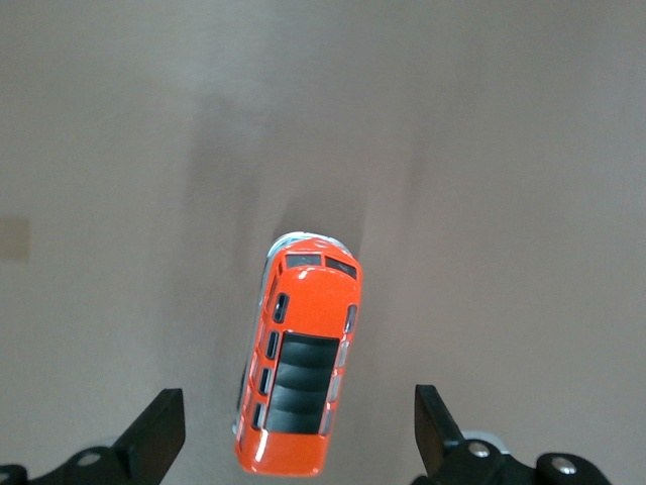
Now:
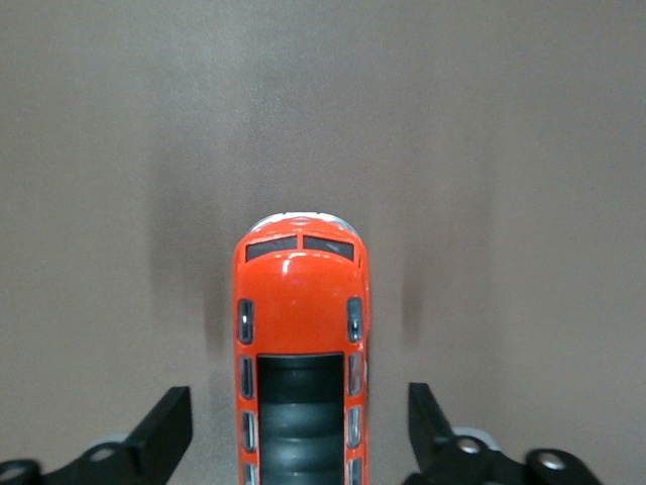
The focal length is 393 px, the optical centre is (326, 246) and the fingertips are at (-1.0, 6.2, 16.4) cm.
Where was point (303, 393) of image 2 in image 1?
[309, 360]
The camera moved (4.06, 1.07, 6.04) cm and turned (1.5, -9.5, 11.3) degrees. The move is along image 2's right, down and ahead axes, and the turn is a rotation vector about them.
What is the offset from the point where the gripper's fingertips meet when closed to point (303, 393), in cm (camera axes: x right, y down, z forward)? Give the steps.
Same point in image 1: (309, 360)
Lens distortion: small
Corrected for the turn = (309, 360) rotated by (-1.5, 9.5, -11.3) degrees = (398, 367)
Parallax in x = 398 − 303 = 95 px
Pixels from centre = 398 − 326 = 72 px
Depth = (focal length × move right − pixels from centre × move ahead) / parallax = (393 × 4.06 − 72 × 6.04) / 95 = (1595.58 − 434.88) / 95 = 1160.7 / 95 = 12.2 cm
Right of the camera = (x − centre x) × depth / focal length = (303 − 326) × 12.2 / 393 = -0.7 cm
Down from the camera = (y − centre y) × depth / focal length = (393 − 246) × 12.2 / 393 = 4.6 cm
Offset = (right, down, depth) − fingertips = (-0.7, 4.6, 12.2) − (-1.0, 6.2, 16.4) = (0.3, -1.6, -4.2) cm
Between the fingers? no
